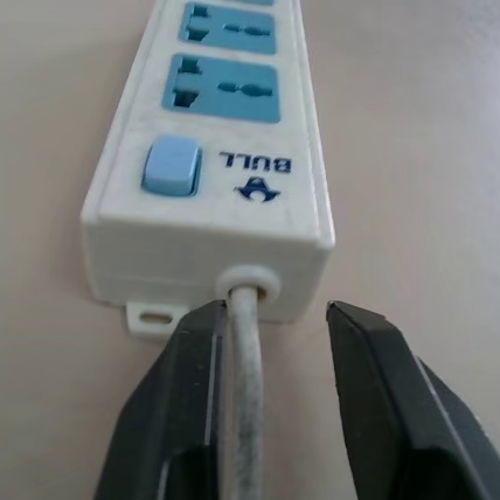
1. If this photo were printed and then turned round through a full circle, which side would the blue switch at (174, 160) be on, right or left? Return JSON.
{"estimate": "left"}
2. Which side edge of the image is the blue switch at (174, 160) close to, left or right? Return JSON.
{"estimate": "left"}
